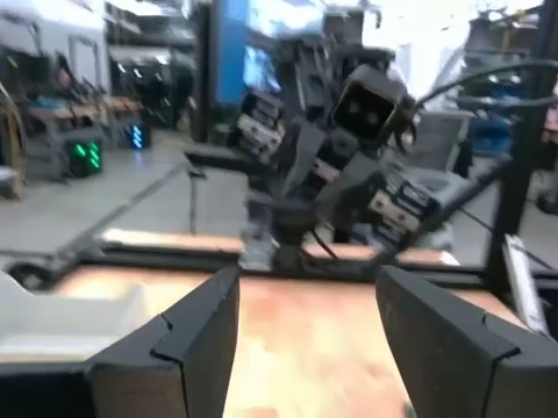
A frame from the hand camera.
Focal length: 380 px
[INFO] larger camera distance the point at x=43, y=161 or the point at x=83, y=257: the point at x=43, y=161
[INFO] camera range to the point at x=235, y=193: 13.2 ft
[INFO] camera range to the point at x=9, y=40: 13.2 ft
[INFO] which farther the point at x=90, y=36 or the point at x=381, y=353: the point at x=90, y=36
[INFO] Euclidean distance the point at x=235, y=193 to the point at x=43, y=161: 7.1 ft
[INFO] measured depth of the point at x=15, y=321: 1.5 ft
